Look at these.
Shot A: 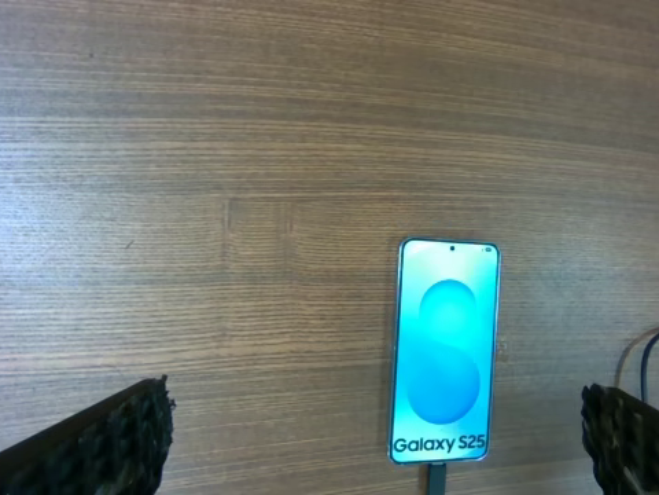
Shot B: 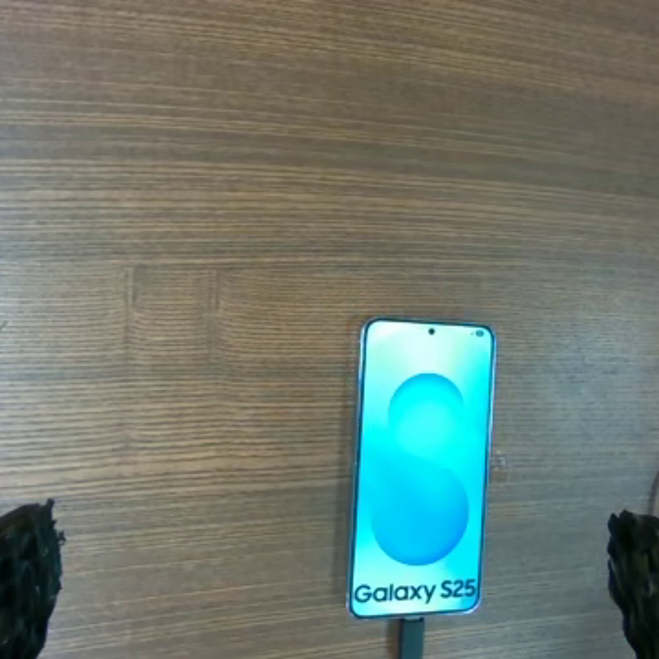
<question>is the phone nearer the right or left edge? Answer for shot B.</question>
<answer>right</answer>
